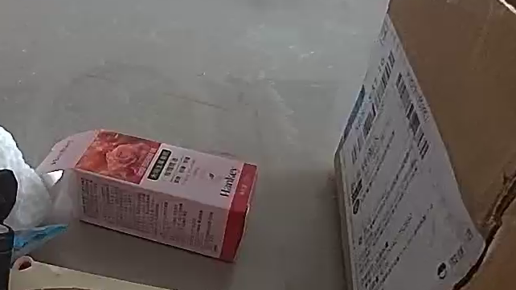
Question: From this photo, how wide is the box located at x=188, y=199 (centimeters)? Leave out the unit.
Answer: 3.8

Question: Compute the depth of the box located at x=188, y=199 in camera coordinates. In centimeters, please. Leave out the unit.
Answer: 18.1

